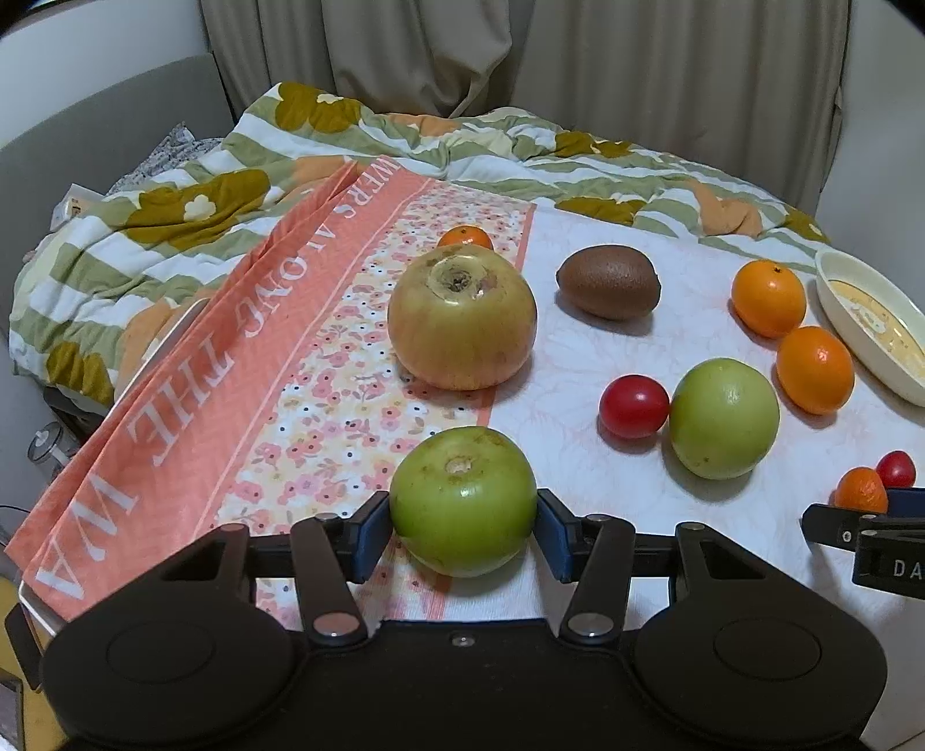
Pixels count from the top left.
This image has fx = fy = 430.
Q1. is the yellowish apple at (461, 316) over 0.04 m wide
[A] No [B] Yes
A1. B

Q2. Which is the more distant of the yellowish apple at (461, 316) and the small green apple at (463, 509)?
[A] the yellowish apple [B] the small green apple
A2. A

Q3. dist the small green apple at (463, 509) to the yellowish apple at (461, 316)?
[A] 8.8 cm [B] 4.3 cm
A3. A

